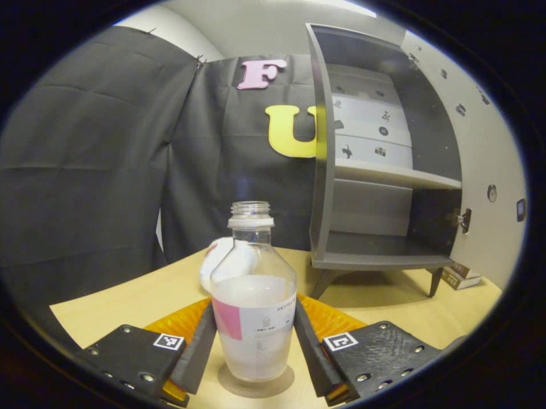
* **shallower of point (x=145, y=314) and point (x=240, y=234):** point (x=240, y=234)
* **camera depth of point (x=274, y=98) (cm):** 84.2
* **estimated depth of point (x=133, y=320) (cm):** 20.4
